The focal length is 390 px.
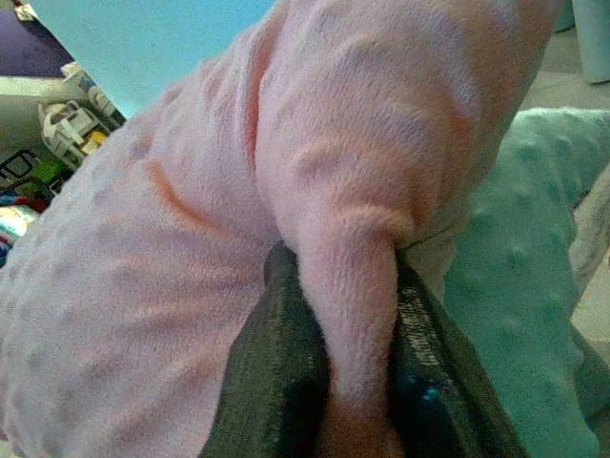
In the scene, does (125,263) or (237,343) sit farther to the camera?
(125,263)

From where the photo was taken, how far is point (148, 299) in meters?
0.110

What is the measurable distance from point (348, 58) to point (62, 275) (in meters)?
0.105

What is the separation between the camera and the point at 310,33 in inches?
3.70

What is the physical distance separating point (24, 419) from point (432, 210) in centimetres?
13.0

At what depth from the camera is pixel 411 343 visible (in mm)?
61

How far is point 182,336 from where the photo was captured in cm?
10.5

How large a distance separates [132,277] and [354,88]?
81mm

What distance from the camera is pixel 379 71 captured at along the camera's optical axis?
83 mm

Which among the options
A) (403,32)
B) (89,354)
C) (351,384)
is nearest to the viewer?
(351,384)

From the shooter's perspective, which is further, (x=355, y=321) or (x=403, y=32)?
(x=403, y=32)

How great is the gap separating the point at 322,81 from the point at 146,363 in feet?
0.279

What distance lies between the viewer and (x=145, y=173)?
130 millimetres

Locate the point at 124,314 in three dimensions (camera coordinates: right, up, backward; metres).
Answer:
(-0.052, -0.025, -0.110)

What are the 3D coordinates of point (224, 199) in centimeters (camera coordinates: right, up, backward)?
(-2.3, 0.7, -11.1)

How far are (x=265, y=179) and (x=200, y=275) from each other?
3.6 cm

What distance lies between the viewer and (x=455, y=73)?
0.089 m

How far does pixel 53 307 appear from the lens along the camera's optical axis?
11.7cm

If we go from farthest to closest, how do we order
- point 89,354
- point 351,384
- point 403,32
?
point 89,354 > point 403,32 > point 351,384

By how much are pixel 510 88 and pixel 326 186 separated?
0.068 m

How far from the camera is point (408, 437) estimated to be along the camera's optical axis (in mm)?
61

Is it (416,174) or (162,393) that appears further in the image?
(162,393)

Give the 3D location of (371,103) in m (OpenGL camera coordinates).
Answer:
(0.013, 0.025, -0.080)
